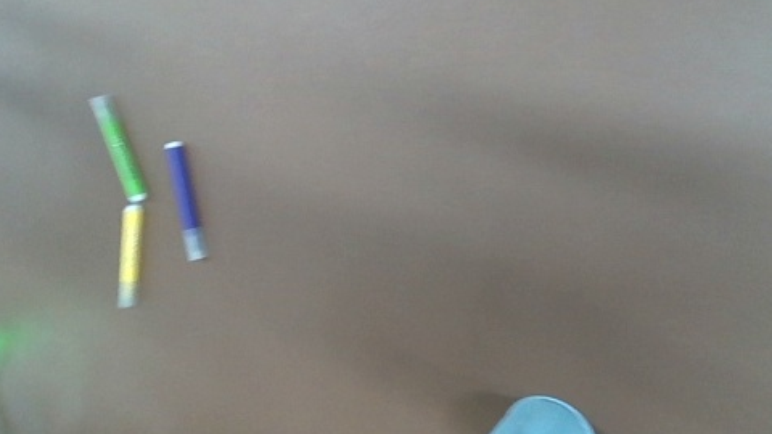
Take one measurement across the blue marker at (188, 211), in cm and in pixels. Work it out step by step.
True size ≈ 13.5 cm
Endpoints: (173, 141), (198, 259)
Size in the image = √((198 - 173)² + (259 - 141)²) = 121 px
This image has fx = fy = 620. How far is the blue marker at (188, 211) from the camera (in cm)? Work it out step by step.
Distance from the camera = focal length · true size / size in the image = 620 · 13.5 / 121 = 69.2 cm
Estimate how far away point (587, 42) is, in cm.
47.3
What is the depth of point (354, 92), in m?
0.579
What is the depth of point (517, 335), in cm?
54.1
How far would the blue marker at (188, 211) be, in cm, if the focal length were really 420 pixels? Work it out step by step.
Distance from the camera = focal length · true size / size in the image = 420 · 13.5 / 121 = 46.9 cm
